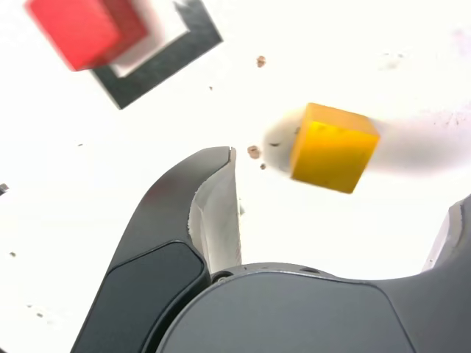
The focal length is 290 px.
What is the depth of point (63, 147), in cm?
24.7
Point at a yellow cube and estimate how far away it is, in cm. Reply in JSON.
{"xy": [335, 141], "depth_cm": 16.2}
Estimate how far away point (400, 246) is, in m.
0.241
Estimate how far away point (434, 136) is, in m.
0.193
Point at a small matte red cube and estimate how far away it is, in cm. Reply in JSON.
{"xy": [90, 31], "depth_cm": 15.4}
